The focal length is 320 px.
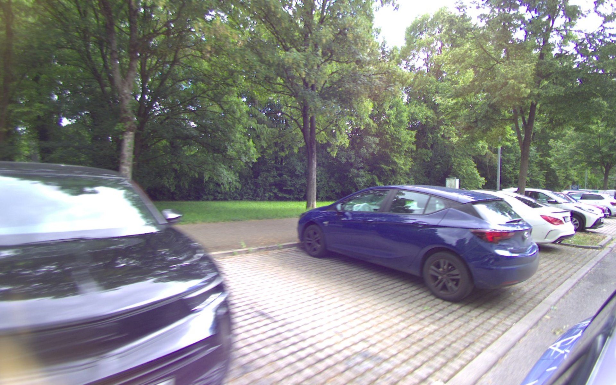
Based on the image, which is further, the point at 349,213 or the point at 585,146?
the point at 585,146

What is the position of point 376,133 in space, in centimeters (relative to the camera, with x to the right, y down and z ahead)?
(693, -504, 3047)

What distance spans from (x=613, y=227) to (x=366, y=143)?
1769 cm

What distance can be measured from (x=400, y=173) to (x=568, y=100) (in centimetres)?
2087

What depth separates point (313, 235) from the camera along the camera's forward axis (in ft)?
20.7

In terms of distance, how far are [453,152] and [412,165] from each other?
5.53 m

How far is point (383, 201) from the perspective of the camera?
5.09 metres

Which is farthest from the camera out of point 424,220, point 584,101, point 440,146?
point 440,146

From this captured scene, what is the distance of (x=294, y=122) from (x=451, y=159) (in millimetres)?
24127

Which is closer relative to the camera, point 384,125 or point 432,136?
point 384,125

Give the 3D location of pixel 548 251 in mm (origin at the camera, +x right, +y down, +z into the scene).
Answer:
(5853, 1438, 7607)

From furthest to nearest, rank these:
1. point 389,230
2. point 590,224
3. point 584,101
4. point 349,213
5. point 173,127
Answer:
point 173,127 → point 590,224 → point 584,101 → point 349,213 → point 389,230

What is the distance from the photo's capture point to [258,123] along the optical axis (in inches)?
1192

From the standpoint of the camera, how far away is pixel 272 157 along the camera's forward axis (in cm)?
3147

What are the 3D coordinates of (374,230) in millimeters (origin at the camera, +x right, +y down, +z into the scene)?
(1132, 645, 5105)

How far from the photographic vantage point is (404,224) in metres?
4.71

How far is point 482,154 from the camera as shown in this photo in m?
36.7

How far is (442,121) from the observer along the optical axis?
1521 inches

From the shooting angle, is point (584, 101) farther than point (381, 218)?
Yes

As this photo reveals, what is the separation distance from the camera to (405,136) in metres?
29.7

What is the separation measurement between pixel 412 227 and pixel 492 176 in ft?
128

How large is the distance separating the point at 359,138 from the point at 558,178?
99.5 ft

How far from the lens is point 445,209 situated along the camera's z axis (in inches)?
171
